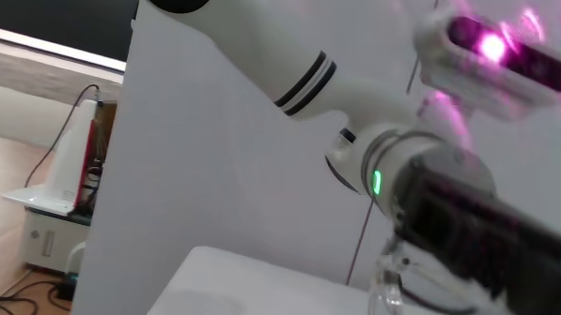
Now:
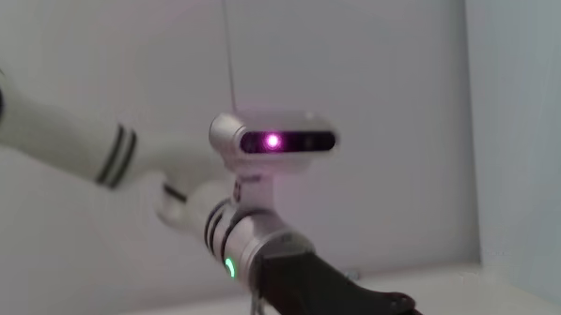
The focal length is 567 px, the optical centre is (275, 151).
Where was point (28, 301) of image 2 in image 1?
[137, 195]
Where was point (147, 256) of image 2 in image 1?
[259, 198]
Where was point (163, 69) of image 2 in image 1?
[347, 18]
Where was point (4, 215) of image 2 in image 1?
[145, 106]
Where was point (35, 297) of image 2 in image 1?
[144, 194]
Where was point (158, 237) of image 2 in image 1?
[276, 184]
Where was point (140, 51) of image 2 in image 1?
out of view
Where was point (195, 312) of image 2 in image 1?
[286, 273]
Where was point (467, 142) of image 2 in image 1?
out of view
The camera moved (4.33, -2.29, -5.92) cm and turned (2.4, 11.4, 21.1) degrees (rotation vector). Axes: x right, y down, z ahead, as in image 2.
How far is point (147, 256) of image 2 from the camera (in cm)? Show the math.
Match in image 1: (259, 198)
Lens distortion: small
Corrected for the turn = (259, 198) rotated by (-2.4, -11.4, -21.1) degrees = (169, 247)
Parallax in x = 169 − 147 = 22 px
Pixels from centre = 169 − 275 = -106 px
Depth = (focal length × move right − pixels from centre × move ahead) / parallax = (567 × 4.33 − (-106) × (-5.92)) / 22 = (2455.11 − 627.52) / 22 = 1827.59 / 22 = 83.1 cm
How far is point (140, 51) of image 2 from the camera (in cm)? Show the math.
Match in image 1: out of view, so can't triangulate
Estimated depth ≈ 81.3 cm
